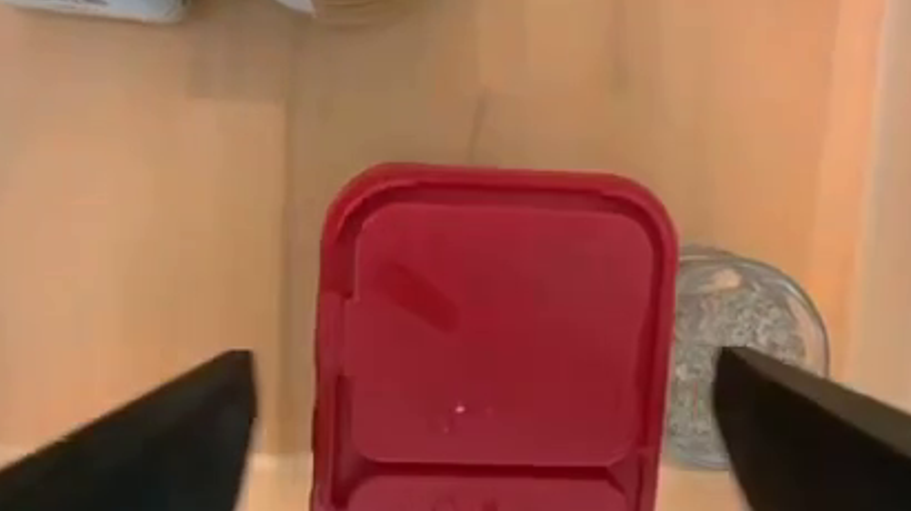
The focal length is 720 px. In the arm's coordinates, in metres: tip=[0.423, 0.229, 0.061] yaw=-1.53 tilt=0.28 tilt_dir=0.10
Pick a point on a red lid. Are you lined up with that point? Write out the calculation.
Red lid: pixel (498, 281)
Where the gripper would land: (497, 381)
Gap right in the picture ≈ -0.001 m
Gap up in the picture ≈ 0.017 m
Picture right, in the arm's axes = (cos(yaw), sin(yaw)) = (cos(-1.53), sin(-1.53)) = (0.041, -0.999)
Picture up, in the arm's axes = (-sin(yaw), cos(yaw)) = (0.999, 0.041)
Move = gap right × picture right + gap up × picture up = -0.001 × (0.041, -0.999) + 0.017 × (0.999, 0.041) = (0.017, 0.002) m
Goal = tip + move = (0.423, 0.229) + (0.017, 0.002) = (0.440, 0.231) m
Distance to move = √(0.017² + 0.002²) = 0.017 m
Lined up (within 0.02 m)? 0.017 < 0.02, so yes
